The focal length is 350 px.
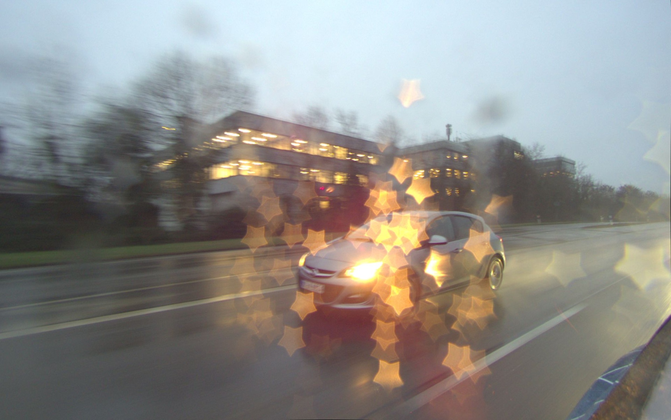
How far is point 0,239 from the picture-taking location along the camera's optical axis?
1492 centimetres

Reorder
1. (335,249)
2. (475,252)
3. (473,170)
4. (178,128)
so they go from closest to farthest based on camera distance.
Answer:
1. (335,249)
2. (475,252)
3. (178,128)
4. (473,170)

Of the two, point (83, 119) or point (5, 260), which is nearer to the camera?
point (5, 260)

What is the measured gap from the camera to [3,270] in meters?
8.56

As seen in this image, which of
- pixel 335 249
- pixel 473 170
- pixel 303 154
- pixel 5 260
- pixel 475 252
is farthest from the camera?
pixel 473 170

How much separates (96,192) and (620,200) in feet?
170

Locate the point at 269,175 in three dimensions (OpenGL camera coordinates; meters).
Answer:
(-4.65, 2.19, -26.28)

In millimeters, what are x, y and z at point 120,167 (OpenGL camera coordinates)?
(-10523, 1842, -17341)

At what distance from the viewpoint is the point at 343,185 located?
2906 centimetres

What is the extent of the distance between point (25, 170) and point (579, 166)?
8917 centimetres

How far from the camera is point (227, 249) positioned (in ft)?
42.7

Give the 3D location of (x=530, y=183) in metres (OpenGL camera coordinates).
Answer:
(26.79, 2.86, -46.67)

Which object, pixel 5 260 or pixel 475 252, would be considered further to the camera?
pixel 5 260

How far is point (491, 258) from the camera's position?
625 centimetres

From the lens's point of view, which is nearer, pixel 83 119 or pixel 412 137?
pixel 83 119

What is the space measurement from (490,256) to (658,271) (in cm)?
556

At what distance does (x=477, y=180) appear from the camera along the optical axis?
1621 inches

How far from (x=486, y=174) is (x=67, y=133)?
37242mm

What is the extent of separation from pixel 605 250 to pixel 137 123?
20.0 meters

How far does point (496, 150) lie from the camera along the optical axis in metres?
39.7

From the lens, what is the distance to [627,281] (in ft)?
23.8

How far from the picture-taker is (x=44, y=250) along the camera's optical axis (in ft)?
41.9

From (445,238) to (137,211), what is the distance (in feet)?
61.8
